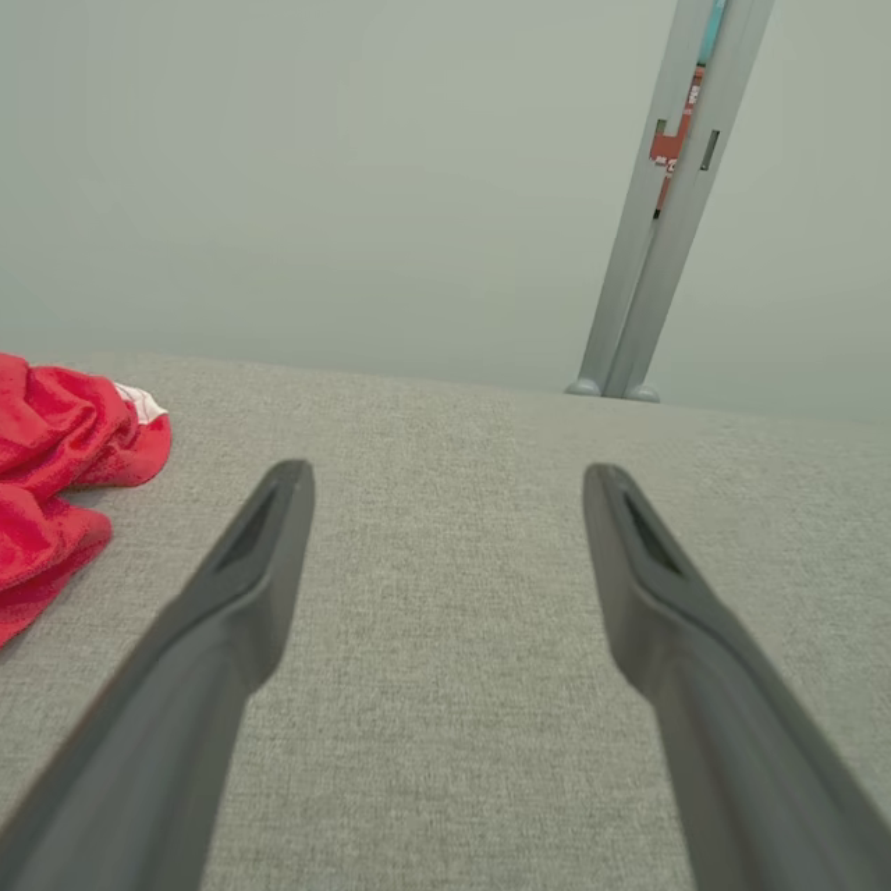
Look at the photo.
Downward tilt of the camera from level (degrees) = 34°
